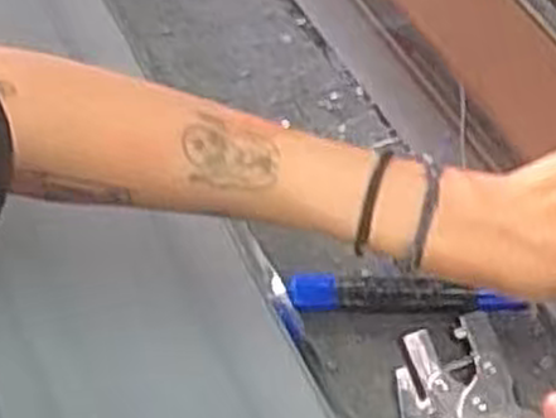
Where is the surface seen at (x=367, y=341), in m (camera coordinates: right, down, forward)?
(0.049, 0.073, 0.545)

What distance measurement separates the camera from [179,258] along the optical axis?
0.55 meters

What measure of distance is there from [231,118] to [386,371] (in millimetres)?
188

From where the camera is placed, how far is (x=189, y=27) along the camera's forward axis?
2.280 feet

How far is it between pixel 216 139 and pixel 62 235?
178 mm

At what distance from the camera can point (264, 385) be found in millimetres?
506

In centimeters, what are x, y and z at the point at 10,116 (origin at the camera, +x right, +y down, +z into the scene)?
(-9.9, -3.4, 39.8)

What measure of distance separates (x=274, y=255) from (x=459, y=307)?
4.57 inches

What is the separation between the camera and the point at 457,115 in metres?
0.55

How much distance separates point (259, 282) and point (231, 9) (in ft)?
0.76

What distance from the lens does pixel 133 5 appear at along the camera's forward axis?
713mm

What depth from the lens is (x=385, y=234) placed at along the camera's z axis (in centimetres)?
40.4

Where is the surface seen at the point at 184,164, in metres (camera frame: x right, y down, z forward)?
(-0.036, -0.017, 0.405)

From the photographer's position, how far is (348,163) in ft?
1.35

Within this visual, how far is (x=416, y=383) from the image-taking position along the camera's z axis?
520mm

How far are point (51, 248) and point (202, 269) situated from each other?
0.263ft

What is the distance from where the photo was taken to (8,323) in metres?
0.52
